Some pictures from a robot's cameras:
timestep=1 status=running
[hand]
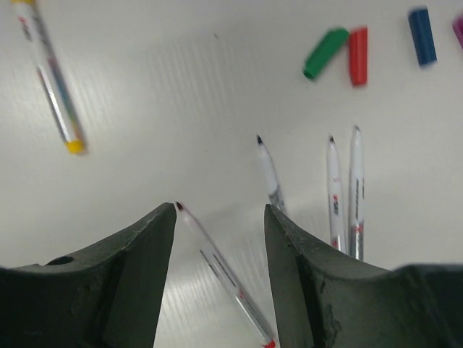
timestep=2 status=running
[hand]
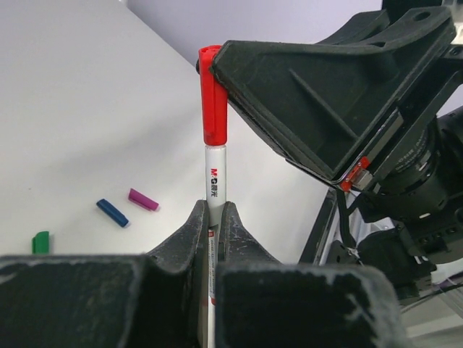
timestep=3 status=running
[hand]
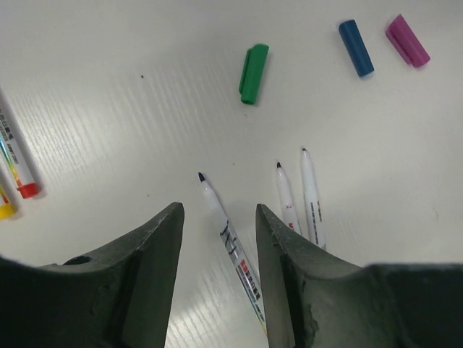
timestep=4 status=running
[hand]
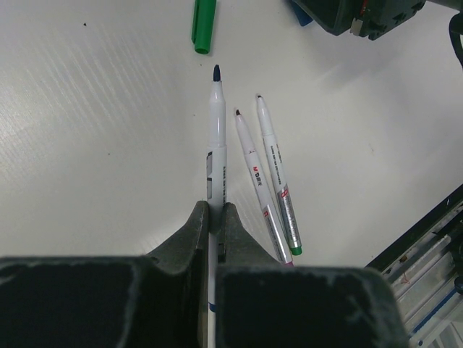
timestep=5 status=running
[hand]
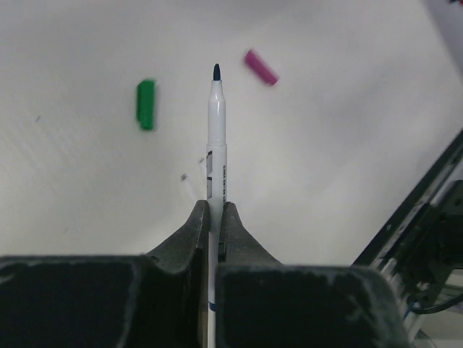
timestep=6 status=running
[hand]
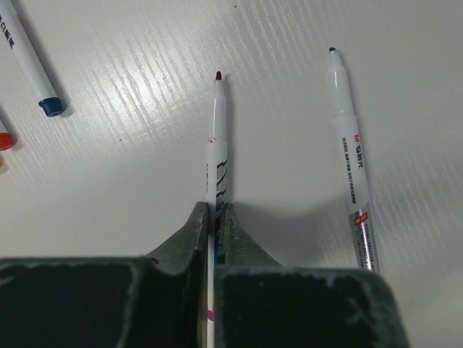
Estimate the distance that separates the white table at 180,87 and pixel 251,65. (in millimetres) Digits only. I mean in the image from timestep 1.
53
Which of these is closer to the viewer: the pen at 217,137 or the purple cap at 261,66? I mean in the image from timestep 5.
pen
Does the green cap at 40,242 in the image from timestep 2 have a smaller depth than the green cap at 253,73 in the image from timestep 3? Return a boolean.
False
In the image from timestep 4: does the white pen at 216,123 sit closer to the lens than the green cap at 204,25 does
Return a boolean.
True
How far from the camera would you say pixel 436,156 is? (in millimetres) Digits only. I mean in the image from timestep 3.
224
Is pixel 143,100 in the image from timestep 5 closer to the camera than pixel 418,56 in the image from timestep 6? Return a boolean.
False
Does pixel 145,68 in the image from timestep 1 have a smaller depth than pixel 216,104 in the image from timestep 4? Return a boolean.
False
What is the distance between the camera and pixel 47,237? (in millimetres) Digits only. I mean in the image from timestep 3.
187
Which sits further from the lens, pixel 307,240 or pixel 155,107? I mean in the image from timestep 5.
pixel 307,240
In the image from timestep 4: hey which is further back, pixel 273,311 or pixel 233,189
pixel 233,189
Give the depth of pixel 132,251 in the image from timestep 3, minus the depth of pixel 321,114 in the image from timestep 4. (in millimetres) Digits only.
-157
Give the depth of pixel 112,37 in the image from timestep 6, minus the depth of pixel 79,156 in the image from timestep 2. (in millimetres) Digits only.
-222
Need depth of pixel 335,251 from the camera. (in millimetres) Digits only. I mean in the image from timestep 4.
252
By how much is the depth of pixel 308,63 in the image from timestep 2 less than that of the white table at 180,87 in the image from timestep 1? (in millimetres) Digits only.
78
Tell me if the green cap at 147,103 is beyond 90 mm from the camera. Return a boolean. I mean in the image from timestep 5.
True
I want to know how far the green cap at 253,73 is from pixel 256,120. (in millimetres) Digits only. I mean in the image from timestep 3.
33
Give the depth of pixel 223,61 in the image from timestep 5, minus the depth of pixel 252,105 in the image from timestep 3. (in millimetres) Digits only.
72
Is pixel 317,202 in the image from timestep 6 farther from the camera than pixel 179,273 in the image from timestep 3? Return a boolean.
False
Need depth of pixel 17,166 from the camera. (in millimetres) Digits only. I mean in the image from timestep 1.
192
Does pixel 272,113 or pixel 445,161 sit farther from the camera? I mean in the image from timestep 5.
pixel 445,161
